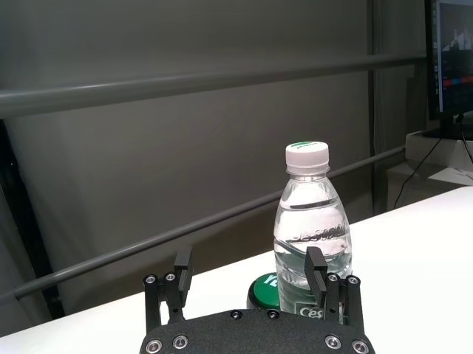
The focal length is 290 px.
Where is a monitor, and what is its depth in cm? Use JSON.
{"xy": [451, 60], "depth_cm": 86.0}
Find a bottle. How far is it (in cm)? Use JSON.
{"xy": [312, 229], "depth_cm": 19.7}
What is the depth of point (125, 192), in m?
0.789
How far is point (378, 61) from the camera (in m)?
0.974
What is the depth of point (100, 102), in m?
0.532
